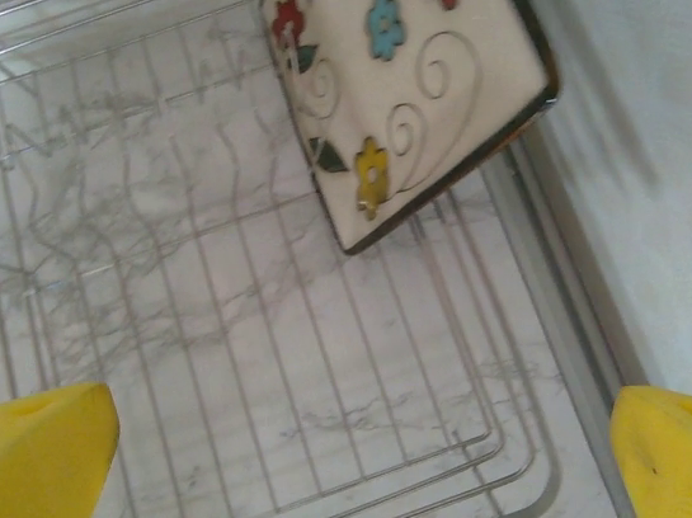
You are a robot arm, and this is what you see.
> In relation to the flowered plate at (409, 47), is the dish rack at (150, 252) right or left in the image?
left
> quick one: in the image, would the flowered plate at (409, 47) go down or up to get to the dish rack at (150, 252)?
down
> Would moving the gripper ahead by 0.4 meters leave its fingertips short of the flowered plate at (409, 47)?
no
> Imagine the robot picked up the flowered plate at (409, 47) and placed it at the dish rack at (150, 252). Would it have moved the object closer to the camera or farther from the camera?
farther
